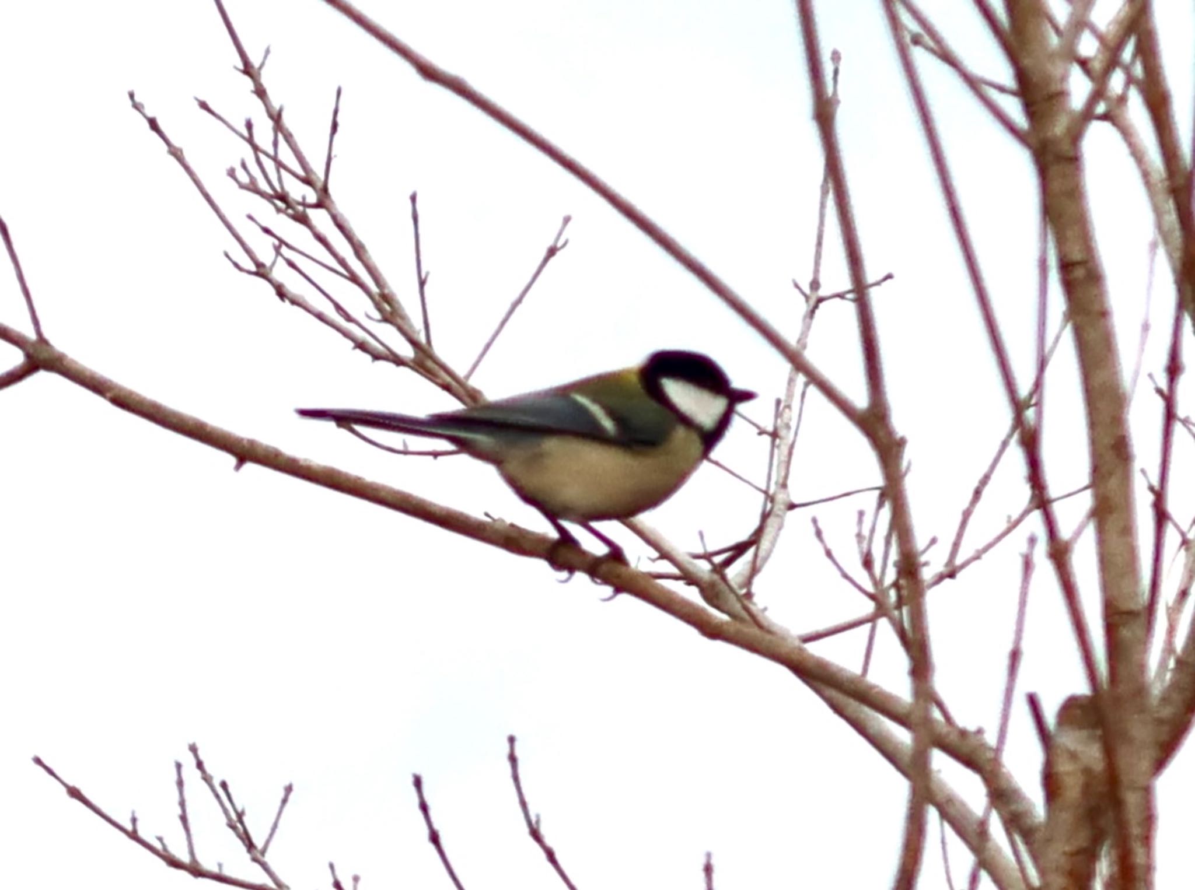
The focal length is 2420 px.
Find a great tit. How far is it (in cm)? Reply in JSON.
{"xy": [588, 436], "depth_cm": 72.4}
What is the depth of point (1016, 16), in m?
0.39
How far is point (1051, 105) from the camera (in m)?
0.39
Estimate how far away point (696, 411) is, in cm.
76.7
